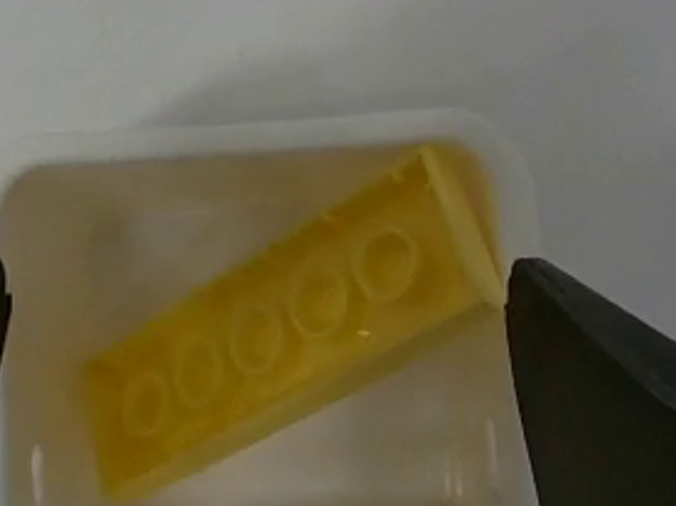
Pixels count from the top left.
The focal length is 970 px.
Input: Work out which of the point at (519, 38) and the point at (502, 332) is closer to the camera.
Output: The point at (502, 332)
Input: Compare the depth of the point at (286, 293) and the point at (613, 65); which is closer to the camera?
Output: The point at (286, 293)
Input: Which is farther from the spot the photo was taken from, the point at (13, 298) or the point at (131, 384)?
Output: The point at (131, 384)
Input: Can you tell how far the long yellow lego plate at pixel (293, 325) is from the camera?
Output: 17.7 centimeters
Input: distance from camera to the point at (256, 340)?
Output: 18.2 centimeters
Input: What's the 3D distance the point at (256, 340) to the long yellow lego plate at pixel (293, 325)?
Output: 0.9 centimeters
